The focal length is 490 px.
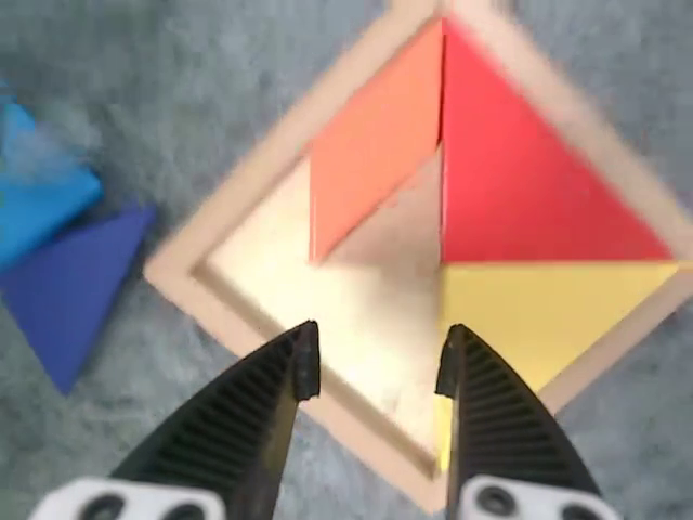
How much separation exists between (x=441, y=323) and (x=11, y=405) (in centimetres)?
14.5

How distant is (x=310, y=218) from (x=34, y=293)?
0.276 feet

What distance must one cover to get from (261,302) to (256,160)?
0.145 ft

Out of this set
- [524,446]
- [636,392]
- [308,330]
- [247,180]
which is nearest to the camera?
[524,446]

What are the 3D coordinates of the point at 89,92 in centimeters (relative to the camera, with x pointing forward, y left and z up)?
(14.3, 7.8, 4.9)

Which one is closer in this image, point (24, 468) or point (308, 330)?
point (308, 330)

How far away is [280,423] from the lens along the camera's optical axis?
0.099 metres

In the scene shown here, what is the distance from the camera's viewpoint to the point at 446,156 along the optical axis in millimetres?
143

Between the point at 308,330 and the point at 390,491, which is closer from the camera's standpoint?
the point at 308,330

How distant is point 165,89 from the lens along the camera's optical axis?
0.143 metres

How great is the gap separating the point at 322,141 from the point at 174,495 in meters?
0.101

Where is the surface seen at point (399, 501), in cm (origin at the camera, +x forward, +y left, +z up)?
(17.0, -1.5, -8.4)

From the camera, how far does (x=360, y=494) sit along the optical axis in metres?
0.169

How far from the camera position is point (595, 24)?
0.460 ft

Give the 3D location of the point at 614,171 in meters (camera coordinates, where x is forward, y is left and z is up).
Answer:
(0.146, -0.077, 0.027)

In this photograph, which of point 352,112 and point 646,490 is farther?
point 646,490

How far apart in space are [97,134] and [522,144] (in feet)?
0.411

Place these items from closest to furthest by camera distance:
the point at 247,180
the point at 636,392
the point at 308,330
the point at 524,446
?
the point at 524,446 < the point at 308,330 < the point at 247,180 < the point at 636,392

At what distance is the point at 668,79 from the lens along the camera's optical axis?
143 millimetres

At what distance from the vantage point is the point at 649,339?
15.9 centimetres

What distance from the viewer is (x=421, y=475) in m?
0.161

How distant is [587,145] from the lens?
0.145 meters

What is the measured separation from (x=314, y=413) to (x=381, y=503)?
1.67 inches
